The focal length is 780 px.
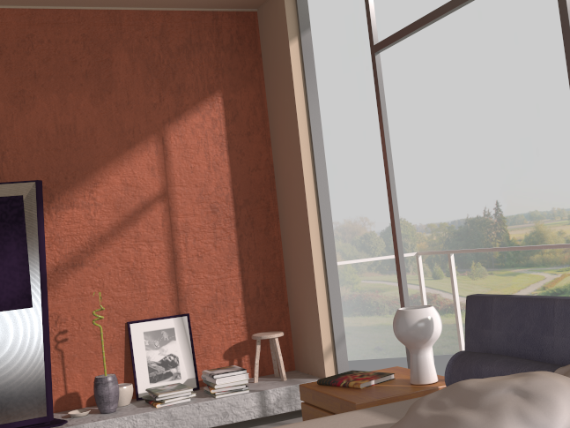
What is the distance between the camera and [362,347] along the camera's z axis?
74.8 ft

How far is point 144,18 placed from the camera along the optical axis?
592 cm

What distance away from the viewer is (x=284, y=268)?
6184mm

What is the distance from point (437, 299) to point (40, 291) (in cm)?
1811

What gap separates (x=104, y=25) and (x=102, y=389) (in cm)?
263

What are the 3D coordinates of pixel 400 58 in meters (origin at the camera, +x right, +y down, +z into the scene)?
(3.35, -4.50, 22.45)

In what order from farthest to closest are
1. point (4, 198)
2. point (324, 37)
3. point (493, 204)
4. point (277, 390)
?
1. point (324, 37)
2. point (493, 204)
3. point (277, 390)
4. point (4, 198)

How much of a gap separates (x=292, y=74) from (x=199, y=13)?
39.0 inches

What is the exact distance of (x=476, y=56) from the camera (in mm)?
21788

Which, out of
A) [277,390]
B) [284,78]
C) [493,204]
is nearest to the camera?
[277,390]

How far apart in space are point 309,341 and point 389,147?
176cm

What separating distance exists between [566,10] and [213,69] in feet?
11.1

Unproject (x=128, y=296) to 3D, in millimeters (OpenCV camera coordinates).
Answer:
(-1140, 601, 5728)

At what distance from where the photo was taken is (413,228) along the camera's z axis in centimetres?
2234

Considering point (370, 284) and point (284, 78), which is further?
point (370, 284)

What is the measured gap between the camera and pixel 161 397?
5.28m

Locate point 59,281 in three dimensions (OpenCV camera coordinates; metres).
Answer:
(-1.59, 0.48, 5.56)

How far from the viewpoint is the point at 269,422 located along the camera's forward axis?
5689 mm

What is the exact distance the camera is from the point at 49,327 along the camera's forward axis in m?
5.52

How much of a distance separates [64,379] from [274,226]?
75.2 inches

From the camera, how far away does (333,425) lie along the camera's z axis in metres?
2.95

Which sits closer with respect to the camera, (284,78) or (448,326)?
(284,78)
